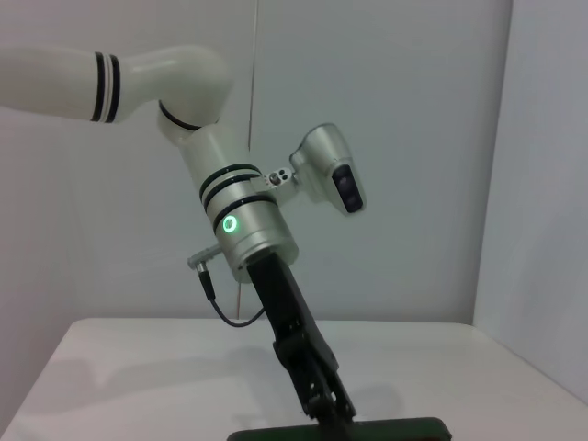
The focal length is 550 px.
Query: Can you see whether pixel 447,320 or pixel 90,148 is farther from the camera?
Result: pixel 447,320
Query: Work out how far pixel 126,220 is from the camera's viewpoint. Give it in centimetres. Number only.
Result: 75.1
Query: Who's closer to the camera, pixel 174,401 or pixel 327,119?
Result: pixel 174,401
Query: From where this photo was taken, how far away is pixel 560,130, in centimetres? Number only.
Result: 68.8
Query: Compute the depth of pixel 527,245 in camera coordinates. Give it in centimetres. Number only.
Result: 75.5
